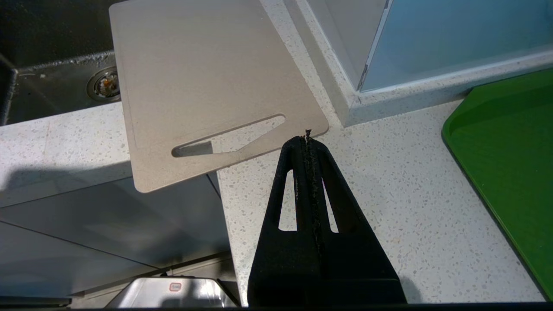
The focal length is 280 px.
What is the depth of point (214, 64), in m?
0.41
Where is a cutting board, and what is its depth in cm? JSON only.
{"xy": [212, 79], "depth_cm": 39.3}
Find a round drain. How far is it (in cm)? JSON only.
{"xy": [102, 87], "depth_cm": 69.4}
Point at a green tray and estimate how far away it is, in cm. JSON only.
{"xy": [498, 128], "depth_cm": 35.6}
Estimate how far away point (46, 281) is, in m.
0.75
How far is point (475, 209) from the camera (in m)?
0.30
